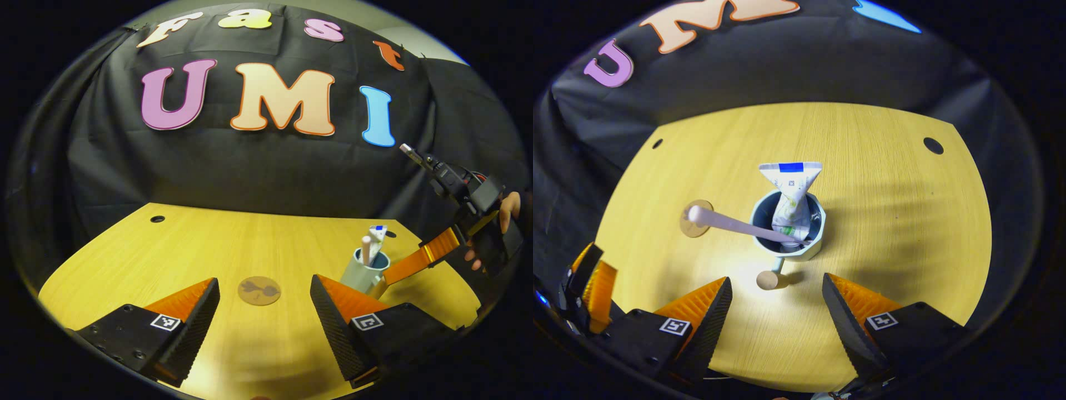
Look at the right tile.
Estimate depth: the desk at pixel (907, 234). Close to 24.1cm.
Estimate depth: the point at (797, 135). Close to 37.0cm.
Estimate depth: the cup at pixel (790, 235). Close to 18.7cm.
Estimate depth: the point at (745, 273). Close to 24.5cm.
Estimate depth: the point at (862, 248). Close to 24.3cm.
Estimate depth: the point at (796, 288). Close to 22.7cm.
